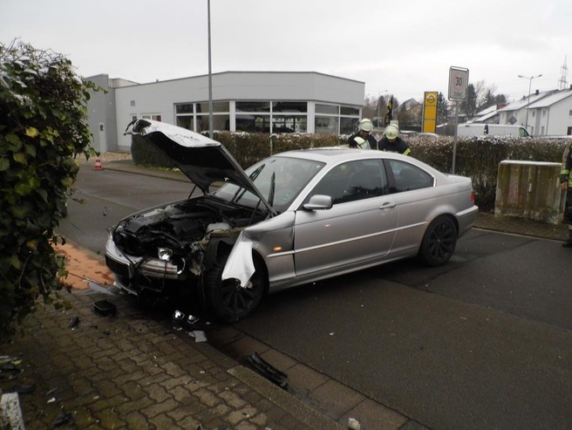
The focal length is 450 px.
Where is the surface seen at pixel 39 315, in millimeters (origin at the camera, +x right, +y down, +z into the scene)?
(-2341, 953, 4328)

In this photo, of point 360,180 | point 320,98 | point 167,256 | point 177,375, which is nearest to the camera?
point 177,375

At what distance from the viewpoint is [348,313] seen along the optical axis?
4622mm

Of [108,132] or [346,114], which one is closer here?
[346,114]

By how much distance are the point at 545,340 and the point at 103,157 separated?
28.1 m

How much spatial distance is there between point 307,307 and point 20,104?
11.0 feet

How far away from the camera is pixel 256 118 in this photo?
79.3 feet

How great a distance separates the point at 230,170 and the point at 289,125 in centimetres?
1973

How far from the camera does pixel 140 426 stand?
2702mm

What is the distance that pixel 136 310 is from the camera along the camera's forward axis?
4.62 meters

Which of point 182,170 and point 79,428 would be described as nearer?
point 79,428

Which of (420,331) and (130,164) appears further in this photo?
(130,164)

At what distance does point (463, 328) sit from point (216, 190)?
10.9ft

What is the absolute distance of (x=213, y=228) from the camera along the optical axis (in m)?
4.43

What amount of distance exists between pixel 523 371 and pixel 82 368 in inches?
133

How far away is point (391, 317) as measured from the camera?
451 cm

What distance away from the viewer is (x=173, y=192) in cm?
1329

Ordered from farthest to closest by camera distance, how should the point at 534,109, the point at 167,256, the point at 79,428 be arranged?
the point at 534,109 → the point at 167,256 → the point at 79,428

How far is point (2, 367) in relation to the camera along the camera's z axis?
326 centimetres

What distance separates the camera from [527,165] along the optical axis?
349 inches

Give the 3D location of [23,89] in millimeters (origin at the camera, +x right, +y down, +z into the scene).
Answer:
(-1317, -629, 2283)

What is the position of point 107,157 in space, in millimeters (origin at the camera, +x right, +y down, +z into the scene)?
(-11141, -3599, 28413)

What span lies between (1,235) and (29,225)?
15cm
